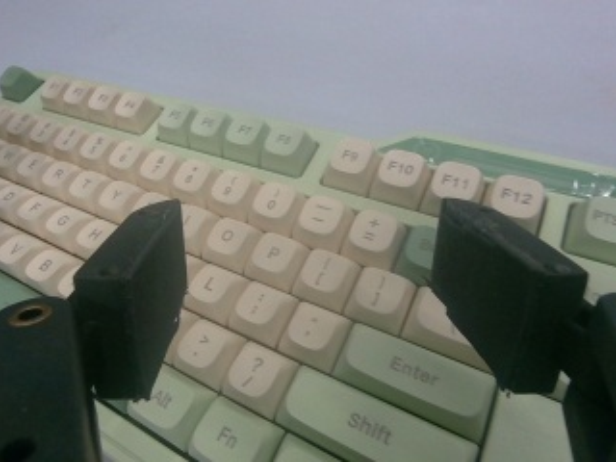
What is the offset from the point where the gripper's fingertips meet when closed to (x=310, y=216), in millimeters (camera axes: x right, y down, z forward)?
(0, -11, 33)

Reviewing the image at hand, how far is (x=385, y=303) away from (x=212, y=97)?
18.8 centimetres

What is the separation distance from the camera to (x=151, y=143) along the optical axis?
0.626 feet

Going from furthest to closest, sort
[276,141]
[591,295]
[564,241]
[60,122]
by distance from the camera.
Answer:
1. [60,122]
2. [276,141]
3. [564,241]
4. [591,295]

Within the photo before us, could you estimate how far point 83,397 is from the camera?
0.052 m

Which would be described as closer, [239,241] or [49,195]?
[239,241]

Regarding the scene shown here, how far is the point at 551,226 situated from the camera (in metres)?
0.137

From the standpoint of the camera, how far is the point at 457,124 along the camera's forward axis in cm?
21.7

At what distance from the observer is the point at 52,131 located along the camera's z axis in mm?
195

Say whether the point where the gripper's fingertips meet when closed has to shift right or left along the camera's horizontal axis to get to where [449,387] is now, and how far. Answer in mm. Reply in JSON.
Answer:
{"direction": "right", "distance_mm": 36}

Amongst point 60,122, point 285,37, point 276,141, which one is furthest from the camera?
point 285,37

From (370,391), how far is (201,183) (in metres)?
0.097

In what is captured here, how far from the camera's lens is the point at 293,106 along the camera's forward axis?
0.242 m

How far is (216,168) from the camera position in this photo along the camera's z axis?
0.168 m

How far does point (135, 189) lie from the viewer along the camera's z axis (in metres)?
0.168

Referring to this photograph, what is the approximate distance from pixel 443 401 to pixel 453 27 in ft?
0.798

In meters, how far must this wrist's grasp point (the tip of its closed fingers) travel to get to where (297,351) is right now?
0.031

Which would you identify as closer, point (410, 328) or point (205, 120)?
point (410, 328)

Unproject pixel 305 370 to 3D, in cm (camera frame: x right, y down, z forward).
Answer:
(-0.1, 4.0, 12.0)

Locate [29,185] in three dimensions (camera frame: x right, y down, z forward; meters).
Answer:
(-0.130, -0.021, 0.185)

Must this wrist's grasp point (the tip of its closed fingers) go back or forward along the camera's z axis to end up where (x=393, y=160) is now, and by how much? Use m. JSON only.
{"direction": "forward", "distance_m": 0.038}

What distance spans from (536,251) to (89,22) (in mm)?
401

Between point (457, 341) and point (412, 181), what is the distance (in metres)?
0.055

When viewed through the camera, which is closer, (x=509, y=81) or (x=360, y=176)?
(x=360, y=176)

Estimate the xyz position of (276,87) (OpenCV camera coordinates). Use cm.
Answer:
(-2.0, -8.8, 25.5)

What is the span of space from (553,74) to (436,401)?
202mm

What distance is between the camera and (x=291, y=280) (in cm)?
13.8
